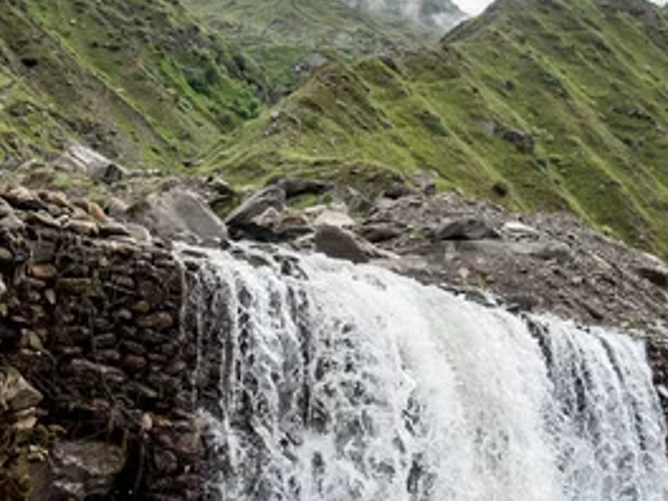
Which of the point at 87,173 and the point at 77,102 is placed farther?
the point at 77,102

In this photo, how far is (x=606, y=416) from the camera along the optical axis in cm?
2339

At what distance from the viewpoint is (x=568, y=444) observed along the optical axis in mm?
21464

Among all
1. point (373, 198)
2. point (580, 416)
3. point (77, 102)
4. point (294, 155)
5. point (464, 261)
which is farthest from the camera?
point (77, 102)

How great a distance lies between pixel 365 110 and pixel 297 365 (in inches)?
2231

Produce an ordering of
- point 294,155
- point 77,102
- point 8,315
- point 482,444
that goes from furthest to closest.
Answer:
point 77,102, point 294,155, point 482,444, point 8,315

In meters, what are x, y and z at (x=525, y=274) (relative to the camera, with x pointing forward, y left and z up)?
(31.04, -7.15, -0.93)

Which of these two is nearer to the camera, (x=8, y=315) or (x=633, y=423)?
(x=8, y=315)

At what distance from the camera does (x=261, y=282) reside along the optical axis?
1477cm

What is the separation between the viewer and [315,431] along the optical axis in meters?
14.5

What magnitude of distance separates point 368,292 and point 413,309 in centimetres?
165

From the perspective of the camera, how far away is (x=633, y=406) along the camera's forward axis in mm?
24865

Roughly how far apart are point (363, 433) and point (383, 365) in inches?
63.4

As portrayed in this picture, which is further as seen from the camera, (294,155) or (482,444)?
(294,155)

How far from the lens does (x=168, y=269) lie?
12593 millimetres

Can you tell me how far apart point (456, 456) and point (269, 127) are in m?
44.3

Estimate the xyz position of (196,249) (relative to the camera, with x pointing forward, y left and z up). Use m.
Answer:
(15.28, 2.79, 0.03)

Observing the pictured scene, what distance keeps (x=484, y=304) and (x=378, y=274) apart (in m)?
3.88

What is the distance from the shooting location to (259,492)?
13015 mm

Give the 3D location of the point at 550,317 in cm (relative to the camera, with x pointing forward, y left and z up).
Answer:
(2611, -679, -216)

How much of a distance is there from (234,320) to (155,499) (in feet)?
10.8

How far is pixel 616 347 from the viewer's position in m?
25.6

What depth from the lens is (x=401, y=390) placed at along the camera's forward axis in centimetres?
1628
